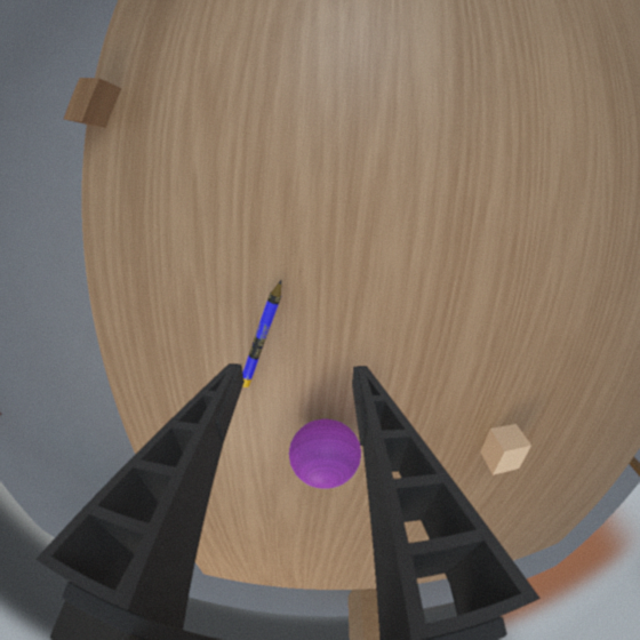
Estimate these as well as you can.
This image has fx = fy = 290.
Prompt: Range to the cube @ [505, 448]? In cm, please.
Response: 25.2 centimeters

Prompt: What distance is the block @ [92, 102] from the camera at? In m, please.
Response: 0.138 meters

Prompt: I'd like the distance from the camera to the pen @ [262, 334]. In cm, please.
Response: 23.3 centimeters

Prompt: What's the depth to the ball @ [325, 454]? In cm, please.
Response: 22.0 centimeters

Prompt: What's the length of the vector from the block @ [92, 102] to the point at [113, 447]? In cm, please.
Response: 167.7 centimeters

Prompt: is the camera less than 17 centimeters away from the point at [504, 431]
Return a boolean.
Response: false

